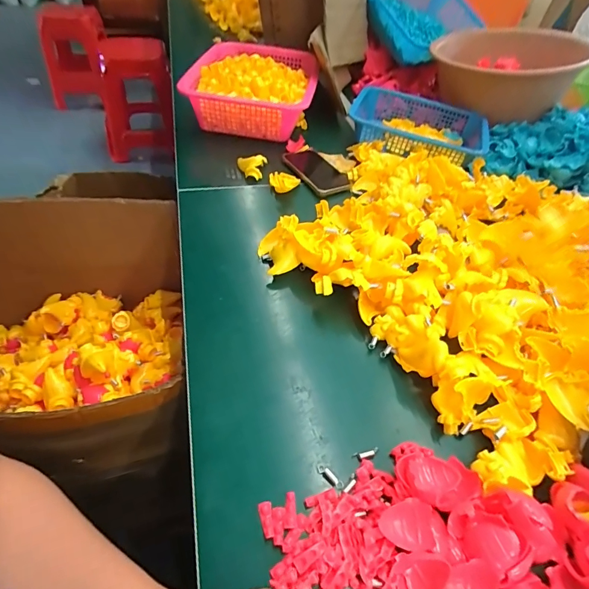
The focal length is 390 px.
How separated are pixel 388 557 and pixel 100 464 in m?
0.382

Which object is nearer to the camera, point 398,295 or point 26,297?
point 398,295

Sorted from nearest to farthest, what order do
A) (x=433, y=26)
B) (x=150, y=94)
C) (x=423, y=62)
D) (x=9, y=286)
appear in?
(x=9, y=286), (x=423, y=62), (x=433, y=26), (x=150, y=94)

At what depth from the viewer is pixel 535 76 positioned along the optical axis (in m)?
0.852

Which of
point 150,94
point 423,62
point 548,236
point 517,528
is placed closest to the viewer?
point 517,528

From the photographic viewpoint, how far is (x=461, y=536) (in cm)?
33.8

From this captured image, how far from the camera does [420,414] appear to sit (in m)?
0.439

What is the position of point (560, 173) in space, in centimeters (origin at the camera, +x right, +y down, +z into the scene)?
(51.0, -23.2, 74.3)

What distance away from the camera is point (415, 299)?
46.8 cm

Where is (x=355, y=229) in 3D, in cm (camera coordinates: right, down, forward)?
(9.5, -10.2, 60.6)

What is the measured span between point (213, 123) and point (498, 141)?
596 millimetres

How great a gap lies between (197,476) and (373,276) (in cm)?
30.9

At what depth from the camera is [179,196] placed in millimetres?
675

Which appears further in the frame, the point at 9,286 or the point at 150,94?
the point at 150,94

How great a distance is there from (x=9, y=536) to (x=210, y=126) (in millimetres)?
743

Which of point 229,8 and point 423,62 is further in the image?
point 229,8

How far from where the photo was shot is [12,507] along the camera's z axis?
315 millimetres

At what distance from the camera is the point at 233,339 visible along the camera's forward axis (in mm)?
471

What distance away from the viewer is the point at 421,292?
1.508 feet

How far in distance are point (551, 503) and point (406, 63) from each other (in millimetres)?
994

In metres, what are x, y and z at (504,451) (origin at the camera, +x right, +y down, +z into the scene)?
(0.201, 0.150, 0.370)

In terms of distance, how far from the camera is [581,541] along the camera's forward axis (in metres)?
0.326
